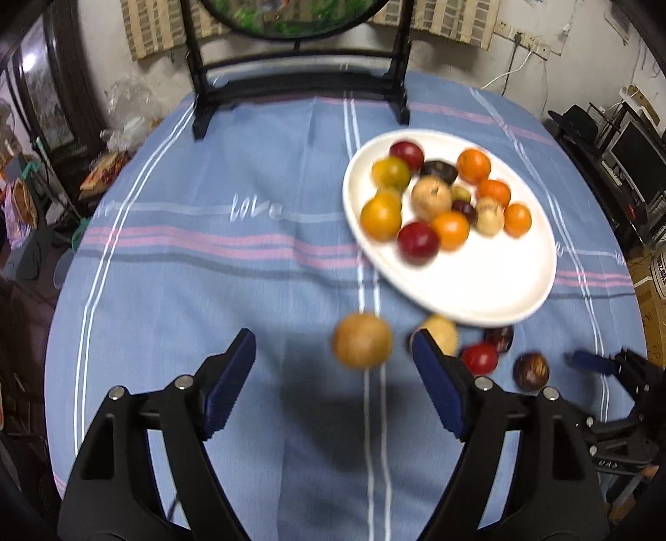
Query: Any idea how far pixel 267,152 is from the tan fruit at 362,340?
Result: 261 millimeters
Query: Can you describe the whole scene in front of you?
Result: A table covered with a blue striped cloth holds a white oval plate with a mix of red, orange, yellow, tan and dark fruit-like items. A few more of these items lie on the cloth in front of the plate, near black gripper fingers. A black stand is at the far end of the table, and there is clutter around the room.
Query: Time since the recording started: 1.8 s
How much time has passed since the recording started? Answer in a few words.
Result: 1.8 seconds
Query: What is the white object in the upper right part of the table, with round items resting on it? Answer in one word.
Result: Plate
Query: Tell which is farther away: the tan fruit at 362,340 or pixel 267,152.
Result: pixel 267,152
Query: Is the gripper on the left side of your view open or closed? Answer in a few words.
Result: It is open.
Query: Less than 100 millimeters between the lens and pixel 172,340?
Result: no
